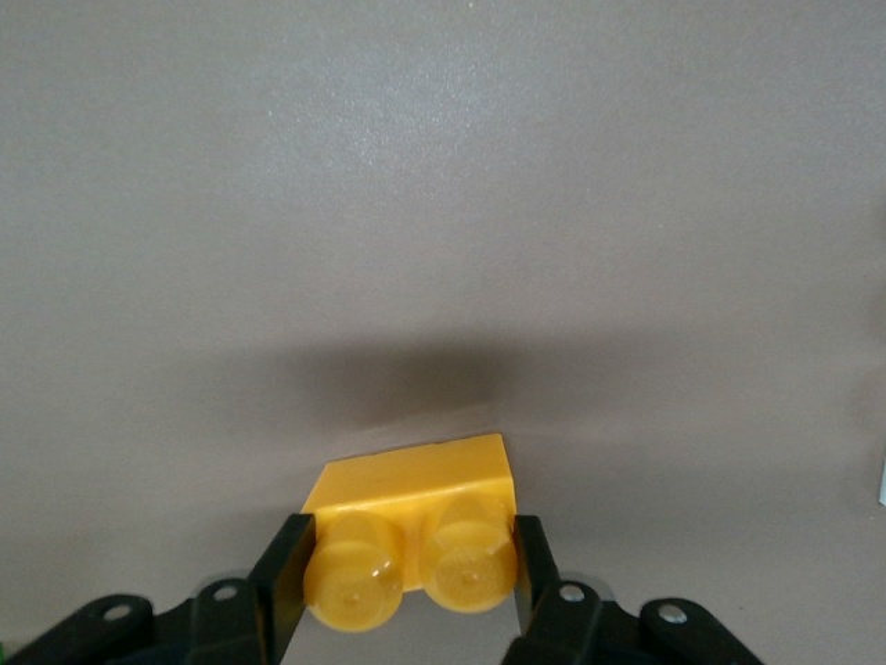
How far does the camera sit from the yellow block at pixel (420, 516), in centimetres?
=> 15.4 cm
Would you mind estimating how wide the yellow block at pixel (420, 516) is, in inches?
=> 2.2 in
